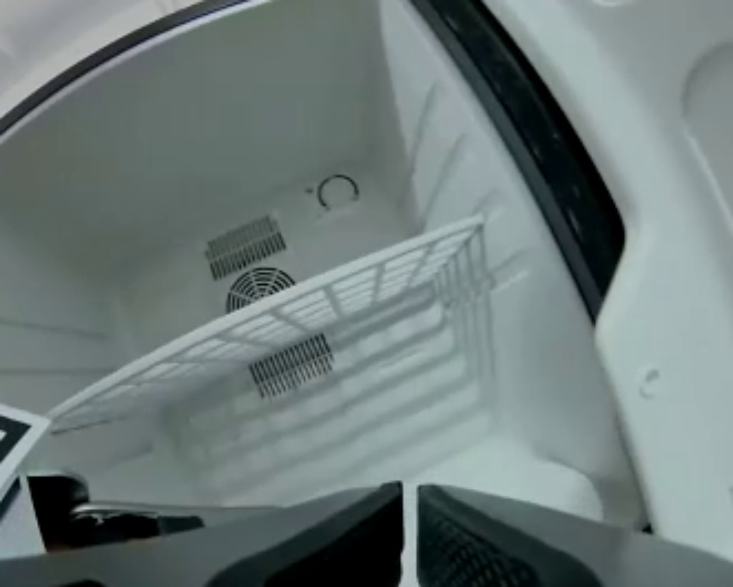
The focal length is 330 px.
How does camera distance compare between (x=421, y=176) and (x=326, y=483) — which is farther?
(x=326, y=483)

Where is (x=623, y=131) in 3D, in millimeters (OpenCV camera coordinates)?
(80, -53, 83)

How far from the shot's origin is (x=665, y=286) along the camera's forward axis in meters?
0.076

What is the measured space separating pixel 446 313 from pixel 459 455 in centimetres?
15.3

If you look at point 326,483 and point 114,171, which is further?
point 326,483

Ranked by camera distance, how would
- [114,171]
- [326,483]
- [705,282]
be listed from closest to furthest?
1. [705,282]
2. [114,171]
3. [326,483]

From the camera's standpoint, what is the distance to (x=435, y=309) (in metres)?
0.351

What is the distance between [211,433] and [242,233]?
0.221m

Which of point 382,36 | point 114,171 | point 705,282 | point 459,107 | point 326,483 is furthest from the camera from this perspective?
point 326,483

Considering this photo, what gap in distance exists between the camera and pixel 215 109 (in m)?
0.263

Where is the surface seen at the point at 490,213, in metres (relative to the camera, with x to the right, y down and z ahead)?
(0.072, -0.048, 0.187)

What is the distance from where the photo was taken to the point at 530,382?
21.3 centimetres

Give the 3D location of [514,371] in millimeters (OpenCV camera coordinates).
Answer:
(111, 58, 231)

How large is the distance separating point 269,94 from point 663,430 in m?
0.339

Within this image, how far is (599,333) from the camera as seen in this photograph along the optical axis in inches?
3.08

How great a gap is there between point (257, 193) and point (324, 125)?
0.366 feet

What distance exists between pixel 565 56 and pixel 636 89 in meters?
0.026

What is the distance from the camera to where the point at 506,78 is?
12.6 cm

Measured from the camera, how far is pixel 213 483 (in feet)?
1.041

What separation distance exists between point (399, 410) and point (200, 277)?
0.265m

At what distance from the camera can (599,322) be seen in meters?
0.081

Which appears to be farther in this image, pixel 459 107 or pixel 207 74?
pixel 207 74

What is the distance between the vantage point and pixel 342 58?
256 millimetres
